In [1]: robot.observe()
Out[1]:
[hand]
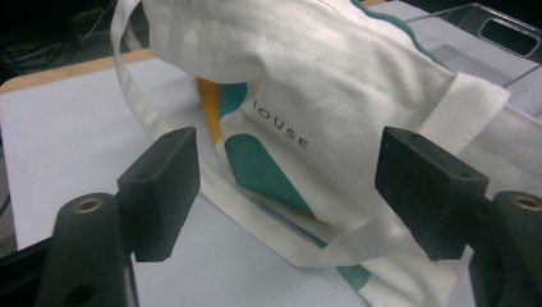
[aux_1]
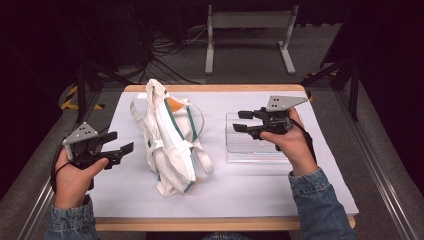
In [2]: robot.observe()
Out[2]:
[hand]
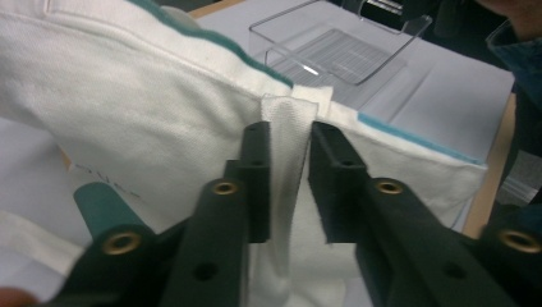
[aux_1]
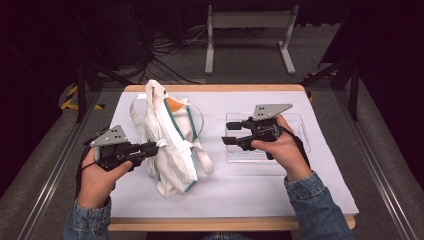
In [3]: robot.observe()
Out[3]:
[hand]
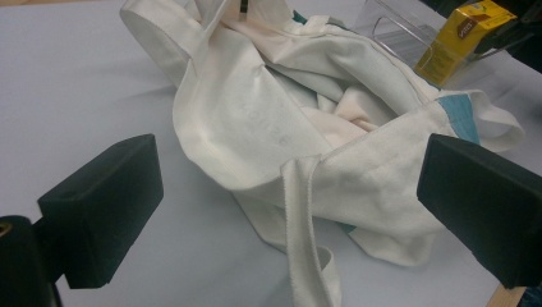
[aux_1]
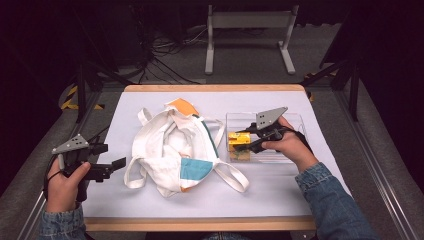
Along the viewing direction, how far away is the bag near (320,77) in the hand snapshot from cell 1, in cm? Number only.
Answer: 15.8
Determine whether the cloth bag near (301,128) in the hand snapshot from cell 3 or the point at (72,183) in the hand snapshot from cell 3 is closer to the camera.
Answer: point at (72,183) in the hand snapshot from cell 3
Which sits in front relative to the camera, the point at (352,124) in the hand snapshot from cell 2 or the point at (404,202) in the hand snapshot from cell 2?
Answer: point at (404,202) in the hand snapshot from cell 2
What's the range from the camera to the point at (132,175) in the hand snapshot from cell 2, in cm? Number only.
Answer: 13.4
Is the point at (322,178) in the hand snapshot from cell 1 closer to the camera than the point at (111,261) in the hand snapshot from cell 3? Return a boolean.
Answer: false
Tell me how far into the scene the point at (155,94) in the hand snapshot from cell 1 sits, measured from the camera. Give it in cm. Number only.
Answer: 36.4
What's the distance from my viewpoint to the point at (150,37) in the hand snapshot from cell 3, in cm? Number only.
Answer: 24.5
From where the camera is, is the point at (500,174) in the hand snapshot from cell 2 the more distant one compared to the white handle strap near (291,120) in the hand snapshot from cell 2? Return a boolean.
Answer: true
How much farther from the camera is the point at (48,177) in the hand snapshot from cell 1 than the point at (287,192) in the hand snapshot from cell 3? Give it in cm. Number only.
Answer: 11.8
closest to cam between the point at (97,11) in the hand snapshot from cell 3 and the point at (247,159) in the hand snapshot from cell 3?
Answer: point at (247,159) in the hand snapshot from cell 3
